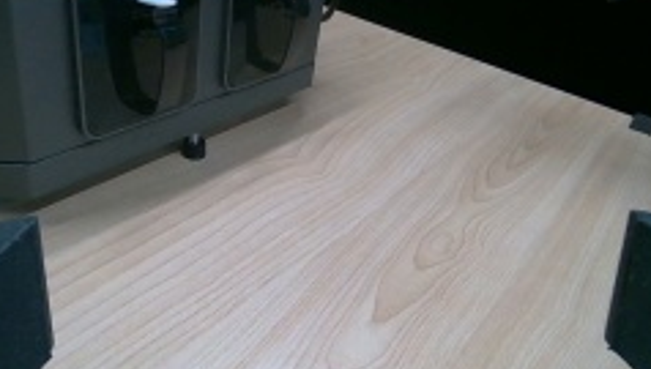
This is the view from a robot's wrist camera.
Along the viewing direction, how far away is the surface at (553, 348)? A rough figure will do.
337mm
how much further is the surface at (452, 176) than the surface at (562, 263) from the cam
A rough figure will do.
81mm
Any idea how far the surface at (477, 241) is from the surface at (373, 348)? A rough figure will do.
138mm
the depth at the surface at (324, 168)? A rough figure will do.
465mm
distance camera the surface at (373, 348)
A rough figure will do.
310mm
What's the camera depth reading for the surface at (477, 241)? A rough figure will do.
415mm
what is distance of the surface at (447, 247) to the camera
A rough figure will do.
403mm
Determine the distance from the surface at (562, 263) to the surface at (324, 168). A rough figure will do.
180mm
